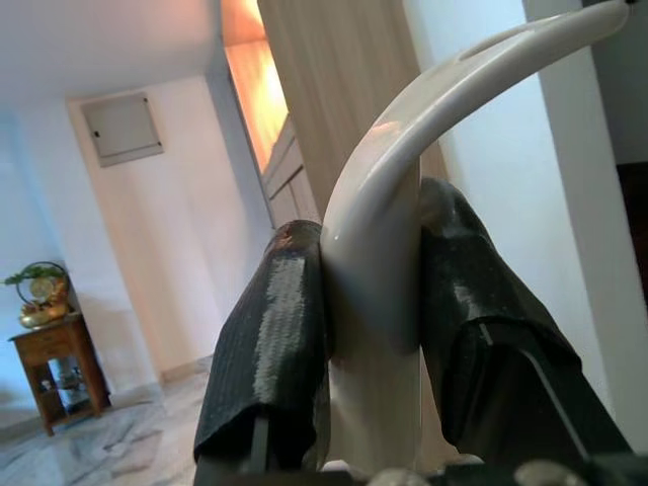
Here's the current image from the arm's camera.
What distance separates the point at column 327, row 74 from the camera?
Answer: 111.0 cm
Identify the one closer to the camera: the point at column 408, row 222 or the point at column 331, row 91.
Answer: the point at column 408, row 222
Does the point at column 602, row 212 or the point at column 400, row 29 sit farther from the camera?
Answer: the point at column 400, row 29
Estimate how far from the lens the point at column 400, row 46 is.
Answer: 114.8 cm
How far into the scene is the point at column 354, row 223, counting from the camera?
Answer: 6.9 cm
